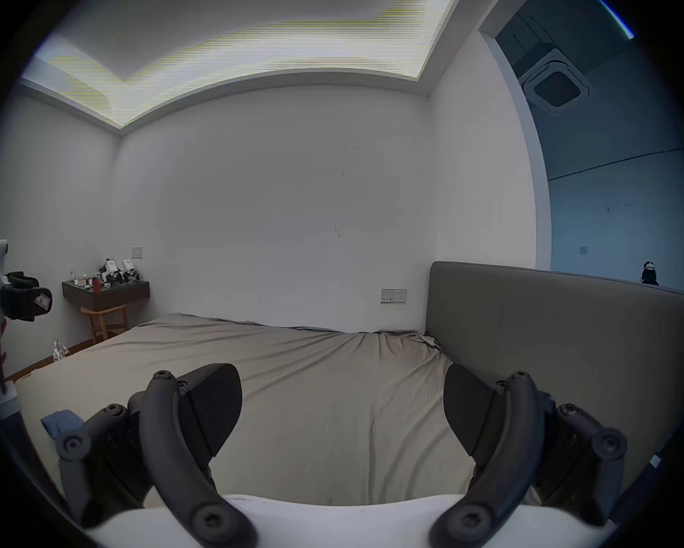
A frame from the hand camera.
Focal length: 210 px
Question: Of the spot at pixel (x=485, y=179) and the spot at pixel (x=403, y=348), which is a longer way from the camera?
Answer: the spot at pixel (x=403, y=348)

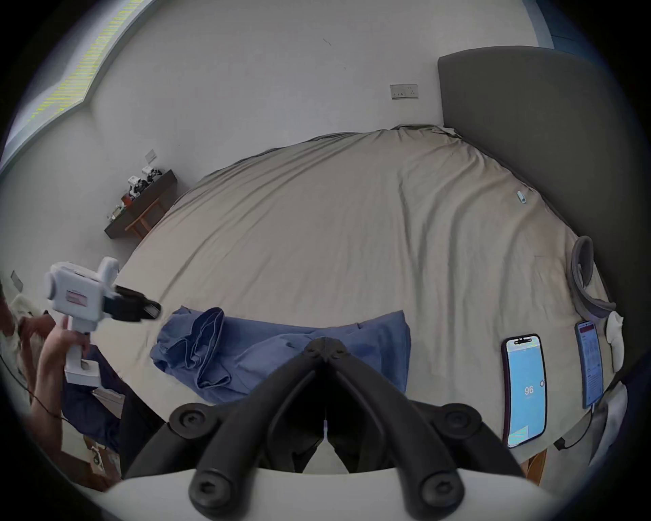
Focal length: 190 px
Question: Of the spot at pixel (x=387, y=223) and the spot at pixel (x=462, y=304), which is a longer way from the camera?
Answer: the spot at pixel (x=387, y=223)

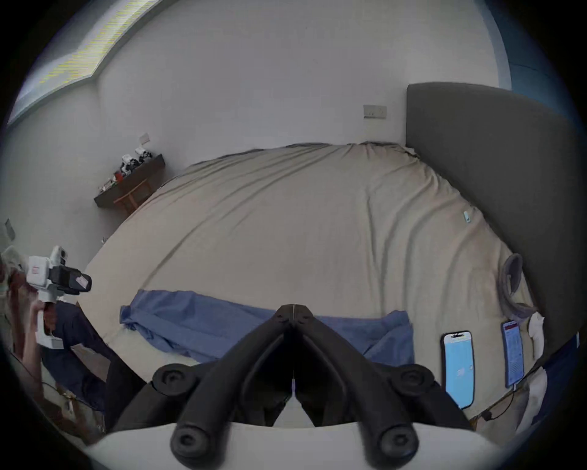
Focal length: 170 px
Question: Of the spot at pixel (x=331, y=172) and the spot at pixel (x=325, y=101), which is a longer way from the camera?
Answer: the spot at pixel (x=325, y=101)

